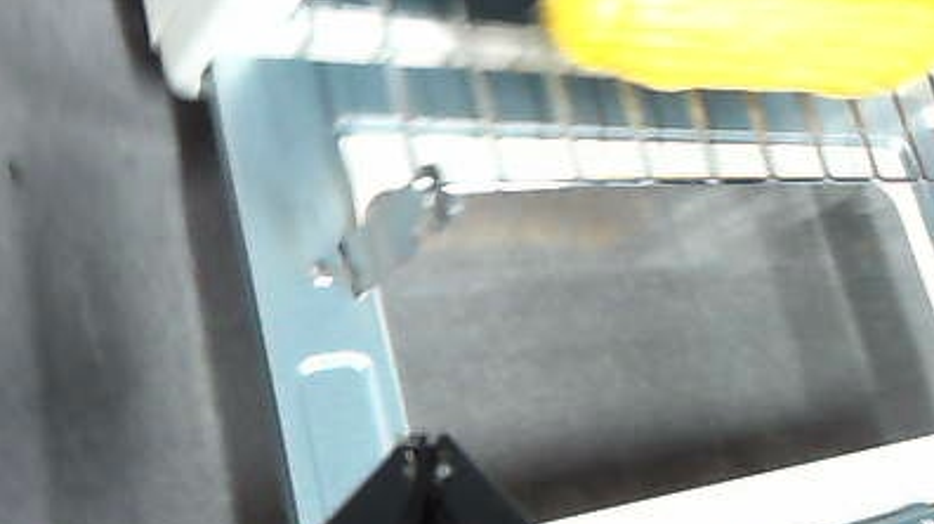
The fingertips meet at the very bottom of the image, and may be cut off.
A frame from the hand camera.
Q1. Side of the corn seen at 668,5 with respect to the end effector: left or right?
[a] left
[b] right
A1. [b] right

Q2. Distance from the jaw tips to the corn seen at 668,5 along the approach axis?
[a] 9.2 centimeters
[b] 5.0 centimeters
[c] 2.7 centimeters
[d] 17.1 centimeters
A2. [d] 17.1 centimeters

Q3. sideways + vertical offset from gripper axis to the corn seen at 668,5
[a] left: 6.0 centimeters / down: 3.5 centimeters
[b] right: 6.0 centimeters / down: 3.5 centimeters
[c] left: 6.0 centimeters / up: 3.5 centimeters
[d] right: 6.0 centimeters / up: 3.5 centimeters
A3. [d] right: 6.0 centimeters / up: 3.5 centimeters

